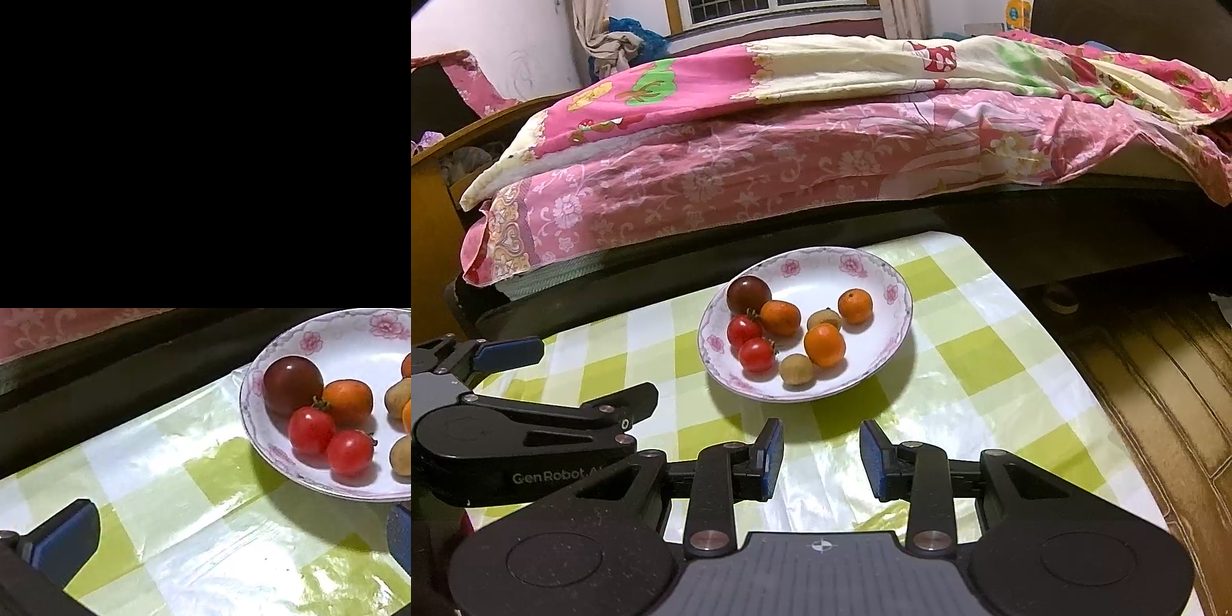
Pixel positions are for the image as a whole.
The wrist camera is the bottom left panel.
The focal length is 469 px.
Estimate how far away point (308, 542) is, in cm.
26.5
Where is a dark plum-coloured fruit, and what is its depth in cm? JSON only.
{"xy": [293, 385], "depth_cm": 30.7}
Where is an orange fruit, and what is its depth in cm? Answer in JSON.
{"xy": [347, 402], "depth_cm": 30.0}
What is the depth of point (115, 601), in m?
0.249
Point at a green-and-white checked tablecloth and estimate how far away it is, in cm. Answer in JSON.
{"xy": [239, 526], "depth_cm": 28.0}
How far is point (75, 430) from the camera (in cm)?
35.1
